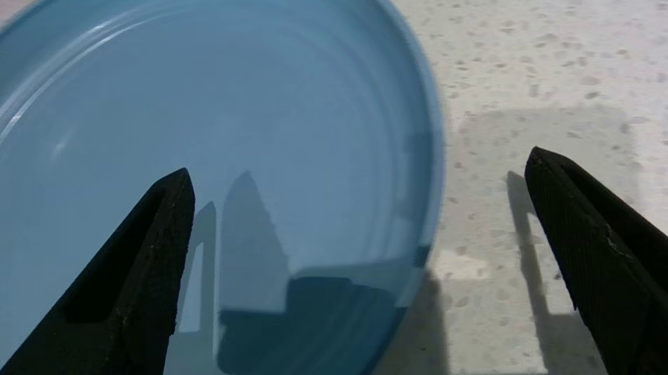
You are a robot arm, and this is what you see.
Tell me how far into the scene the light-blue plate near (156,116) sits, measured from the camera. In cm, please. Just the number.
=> 17.6
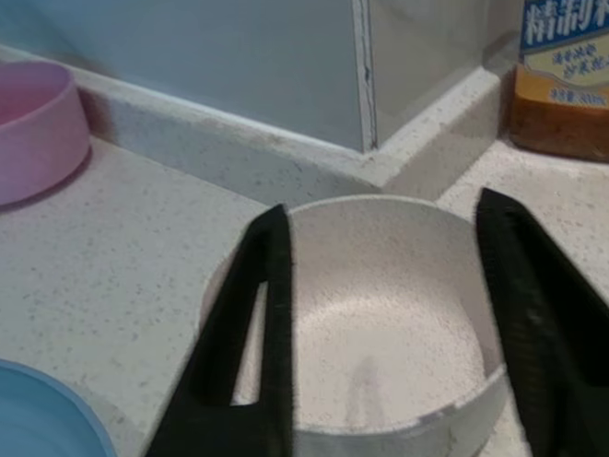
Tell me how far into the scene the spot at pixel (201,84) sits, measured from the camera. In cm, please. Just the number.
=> 35.6
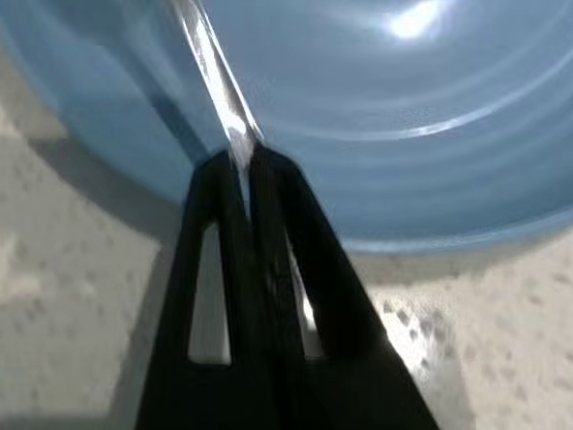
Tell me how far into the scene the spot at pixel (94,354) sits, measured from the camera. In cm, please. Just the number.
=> 14.5
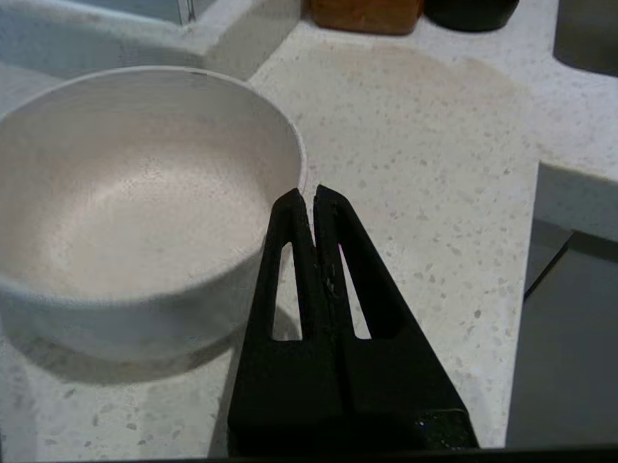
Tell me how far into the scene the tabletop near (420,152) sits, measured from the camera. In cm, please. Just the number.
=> 23.9
